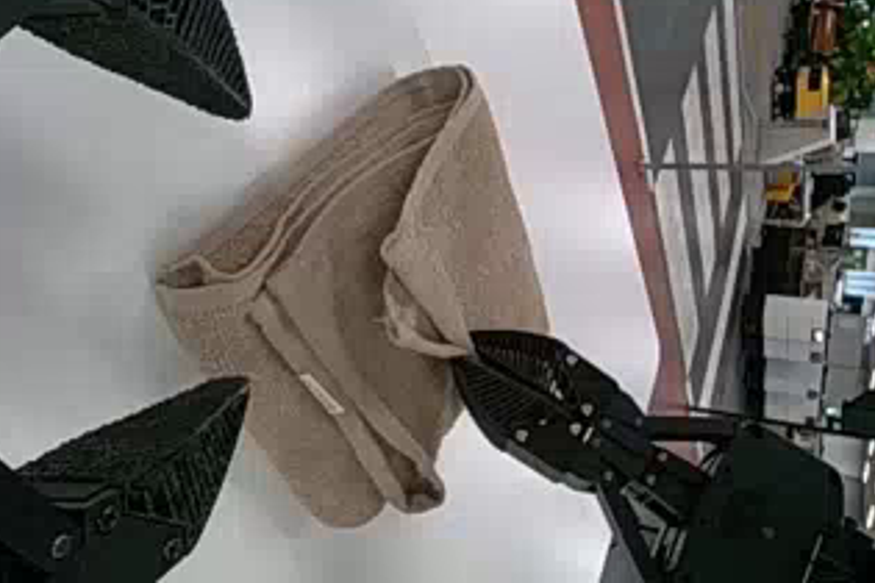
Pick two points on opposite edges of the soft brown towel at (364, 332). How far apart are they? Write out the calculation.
Real size ≈ 19.3 cm
Opposite edges: (250, 419), (519, 217)
Apparent size = √((519 - 250)² + (419 - 217)²) = 336 px
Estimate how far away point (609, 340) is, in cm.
73.3
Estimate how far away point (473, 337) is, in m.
0.323
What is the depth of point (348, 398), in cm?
29.8
